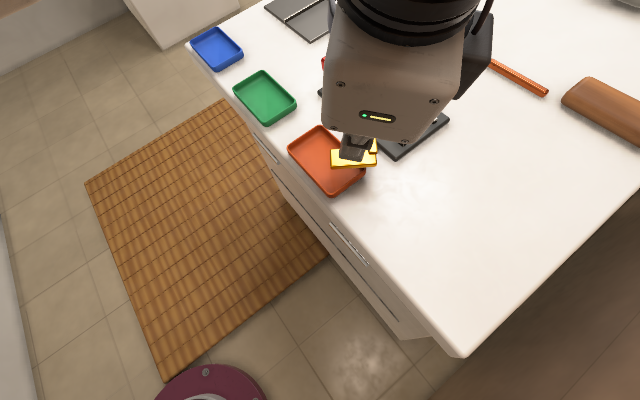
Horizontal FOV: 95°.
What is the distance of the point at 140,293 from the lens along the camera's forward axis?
1.250m

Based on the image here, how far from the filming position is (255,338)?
3.743 feet

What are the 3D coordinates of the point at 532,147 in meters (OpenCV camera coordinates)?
(0.342, -0.085, 0.471)

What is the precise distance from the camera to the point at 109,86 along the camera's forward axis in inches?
76.65

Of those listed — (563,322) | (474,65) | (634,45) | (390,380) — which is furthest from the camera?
(390,380)

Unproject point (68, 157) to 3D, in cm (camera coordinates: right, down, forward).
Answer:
(-146.2, -24.7, 170.0)

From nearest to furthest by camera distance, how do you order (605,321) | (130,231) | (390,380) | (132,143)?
1. (605,321)
2. (390,380)
3. (130,231)
4. (132,143)

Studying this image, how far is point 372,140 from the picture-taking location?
24.9 cm

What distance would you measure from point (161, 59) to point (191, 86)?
406 millimetres

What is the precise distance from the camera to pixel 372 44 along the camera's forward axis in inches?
4.89

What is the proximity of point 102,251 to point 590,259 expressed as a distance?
196.9 cm

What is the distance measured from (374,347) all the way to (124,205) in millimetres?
1345

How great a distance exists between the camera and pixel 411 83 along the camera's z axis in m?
0.123

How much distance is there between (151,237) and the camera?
1.365m

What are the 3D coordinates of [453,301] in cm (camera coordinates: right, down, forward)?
(17.6, 13.3, 38.5)

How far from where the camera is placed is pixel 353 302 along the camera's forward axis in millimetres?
1156

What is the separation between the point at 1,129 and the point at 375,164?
8.573 ft

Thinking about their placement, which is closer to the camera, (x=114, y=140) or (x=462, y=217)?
(x=462, y=217)

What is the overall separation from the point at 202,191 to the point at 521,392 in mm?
1376

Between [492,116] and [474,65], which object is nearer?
[474,65]

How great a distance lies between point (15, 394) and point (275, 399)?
969 mm

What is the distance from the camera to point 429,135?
1.624ft
